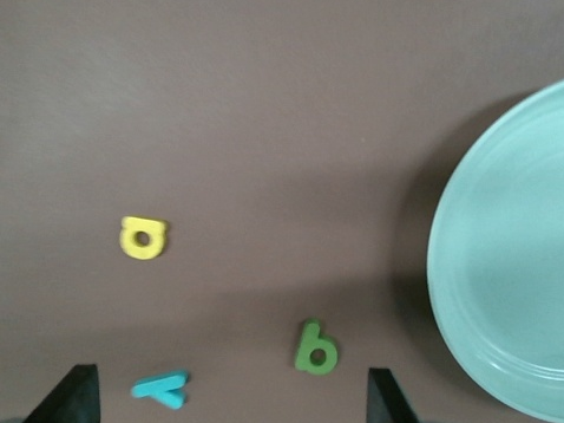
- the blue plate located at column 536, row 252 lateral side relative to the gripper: right
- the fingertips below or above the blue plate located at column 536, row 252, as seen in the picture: below
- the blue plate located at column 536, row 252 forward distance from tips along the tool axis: 0.10 meters
